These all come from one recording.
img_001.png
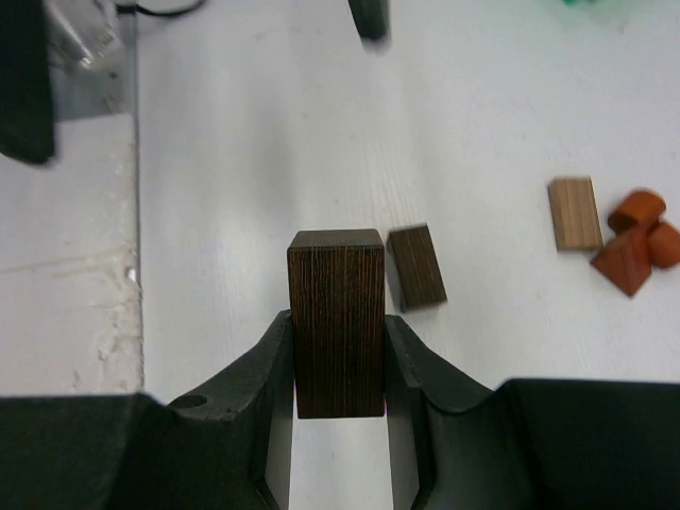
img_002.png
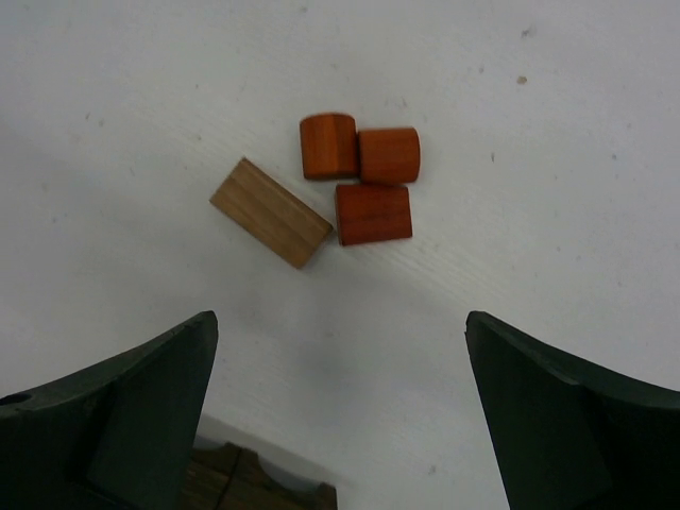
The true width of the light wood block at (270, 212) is 0.029 meters.
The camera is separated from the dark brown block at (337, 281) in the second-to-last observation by 0.129 meters.
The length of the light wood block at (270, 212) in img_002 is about 0.059 meters.
